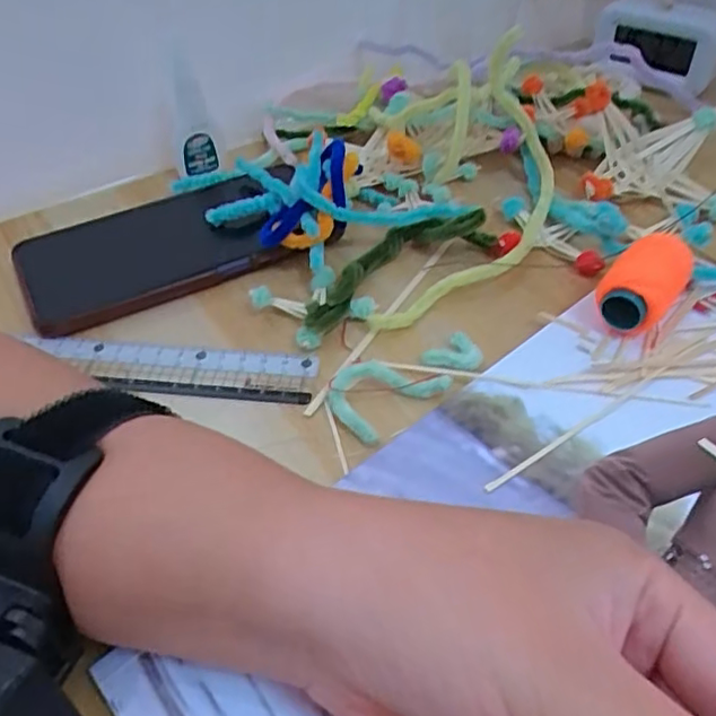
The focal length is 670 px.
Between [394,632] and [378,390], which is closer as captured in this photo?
[394,632]

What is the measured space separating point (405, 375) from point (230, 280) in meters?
0.114

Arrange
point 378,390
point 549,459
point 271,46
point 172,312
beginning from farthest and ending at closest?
point 271,46, point 172,312, point 378,390, point 549,459

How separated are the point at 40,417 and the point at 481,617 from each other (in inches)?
5.24

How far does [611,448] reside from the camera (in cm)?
26.5

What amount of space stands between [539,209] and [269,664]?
28.7cm

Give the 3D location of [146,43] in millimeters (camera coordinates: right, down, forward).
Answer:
(-108, -161, 344)

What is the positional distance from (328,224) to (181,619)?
0.222 meters

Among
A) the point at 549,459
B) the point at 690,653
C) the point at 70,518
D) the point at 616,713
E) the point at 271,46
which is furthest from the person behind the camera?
the point at 271,46

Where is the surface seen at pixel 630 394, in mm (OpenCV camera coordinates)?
(114, 15, 280)

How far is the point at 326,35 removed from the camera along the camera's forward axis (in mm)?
436

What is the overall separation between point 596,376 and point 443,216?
12.5cm

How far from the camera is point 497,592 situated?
0.476 ft

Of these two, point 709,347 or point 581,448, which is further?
point 709,347

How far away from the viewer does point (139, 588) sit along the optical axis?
0.560ft

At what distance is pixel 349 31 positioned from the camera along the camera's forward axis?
0.451 meters

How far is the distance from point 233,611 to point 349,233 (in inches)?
9.93

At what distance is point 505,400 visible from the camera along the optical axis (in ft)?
0.917

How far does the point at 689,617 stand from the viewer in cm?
15.7

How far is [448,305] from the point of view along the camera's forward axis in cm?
33.2

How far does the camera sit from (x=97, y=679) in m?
0.204

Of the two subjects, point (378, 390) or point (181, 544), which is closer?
point (181, 544)

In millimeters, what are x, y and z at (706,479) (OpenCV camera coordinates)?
(131, 46, 254)
